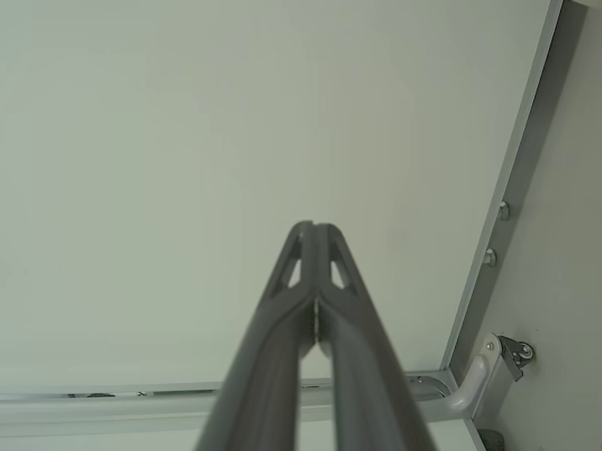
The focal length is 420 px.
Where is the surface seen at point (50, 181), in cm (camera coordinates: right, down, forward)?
(-39.7, -6.9, 64.3)

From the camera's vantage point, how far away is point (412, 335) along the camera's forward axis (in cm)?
88.7

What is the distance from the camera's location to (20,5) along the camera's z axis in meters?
0.516

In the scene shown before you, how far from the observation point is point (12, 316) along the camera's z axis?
0.779m

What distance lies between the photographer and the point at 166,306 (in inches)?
31.20

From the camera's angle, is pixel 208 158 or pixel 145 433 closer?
pixel 208 158

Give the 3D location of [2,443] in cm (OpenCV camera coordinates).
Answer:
(-53.2, 38.9, 73.5)

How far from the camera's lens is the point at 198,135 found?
62.6cm

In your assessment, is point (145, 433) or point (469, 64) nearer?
point (469, 64)

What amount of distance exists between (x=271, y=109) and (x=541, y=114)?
18.50 inches

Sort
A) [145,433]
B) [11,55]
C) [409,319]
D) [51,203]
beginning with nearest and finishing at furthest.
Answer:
1. [11,55]
2. [51,203]
3. [145,433]
4. [409,319]

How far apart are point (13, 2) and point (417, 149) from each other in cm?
61.4

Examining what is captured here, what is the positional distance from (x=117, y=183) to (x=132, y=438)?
1.522 ft

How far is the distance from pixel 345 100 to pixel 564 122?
36.2cm

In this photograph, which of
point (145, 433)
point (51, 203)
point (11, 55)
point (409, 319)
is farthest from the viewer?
point (409, 319)

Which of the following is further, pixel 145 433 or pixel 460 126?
pixel 145 433

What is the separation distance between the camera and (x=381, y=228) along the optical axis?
2.420 feet

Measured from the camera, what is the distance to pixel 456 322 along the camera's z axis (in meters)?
0.878

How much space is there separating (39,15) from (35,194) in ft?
0.901

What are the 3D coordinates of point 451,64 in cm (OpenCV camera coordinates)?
(22.4, -23.9, 59.3)

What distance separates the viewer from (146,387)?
909mm

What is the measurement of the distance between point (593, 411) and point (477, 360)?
19.9 cm

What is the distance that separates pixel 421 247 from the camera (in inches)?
30.15
